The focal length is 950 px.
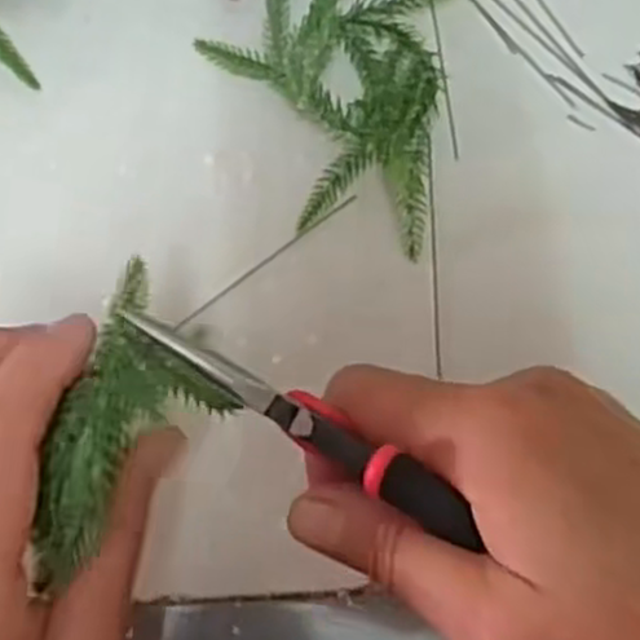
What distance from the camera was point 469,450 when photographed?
225mm

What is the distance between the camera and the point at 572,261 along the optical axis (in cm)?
38.4

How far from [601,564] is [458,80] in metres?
0.234

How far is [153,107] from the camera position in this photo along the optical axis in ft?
1.218

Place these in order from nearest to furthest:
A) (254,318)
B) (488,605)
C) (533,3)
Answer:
1. (488,605)
2. (254,318)
3. (533,3)

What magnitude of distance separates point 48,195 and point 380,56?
0.145 meters

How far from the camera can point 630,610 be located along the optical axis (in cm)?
20.3

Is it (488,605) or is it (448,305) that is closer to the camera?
(488,605)

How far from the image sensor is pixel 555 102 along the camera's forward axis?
394mm

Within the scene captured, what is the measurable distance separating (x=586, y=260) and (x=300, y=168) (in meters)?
0.117

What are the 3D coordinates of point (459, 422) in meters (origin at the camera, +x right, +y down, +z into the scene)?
(0.031, 0.022, 0.229)

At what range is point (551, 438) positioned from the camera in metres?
0.223

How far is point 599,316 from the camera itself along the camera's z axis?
0.381m

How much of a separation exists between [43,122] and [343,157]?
120 millimetres

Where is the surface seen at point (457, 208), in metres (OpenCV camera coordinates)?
(0.053, -0.045, 0.379)

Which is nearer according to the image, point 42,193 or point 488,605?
point 488,605

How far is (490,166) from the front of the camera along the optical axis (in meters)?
0.385

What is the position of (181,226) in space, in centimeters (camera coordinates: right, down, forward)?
(-5.4, -3.6, 36.3)

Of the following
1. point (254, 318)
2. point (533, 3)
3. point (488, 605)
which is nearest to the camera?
point (488, 605)

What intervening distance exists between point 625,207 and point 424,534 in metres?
0.211

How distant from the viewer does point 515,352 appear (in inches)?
14.65

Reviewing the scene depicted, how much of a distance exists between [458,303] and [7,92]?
0.195m

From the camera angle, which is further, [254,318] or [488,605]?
[254,318]
